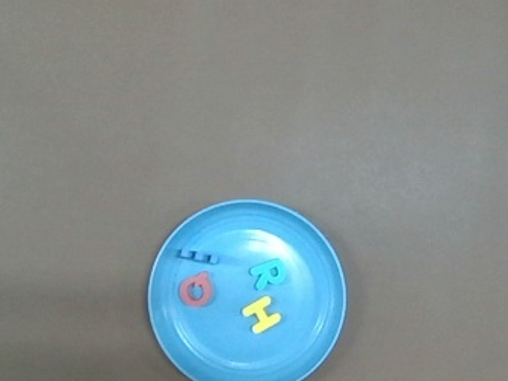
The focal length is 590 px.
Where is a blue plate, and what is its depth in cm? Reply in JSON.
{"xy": [247, 288], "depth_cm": 60.1}
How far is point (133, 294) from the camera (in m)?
0.61
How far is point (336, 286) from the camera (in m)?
0.59
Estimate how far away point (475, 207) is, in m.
0.61
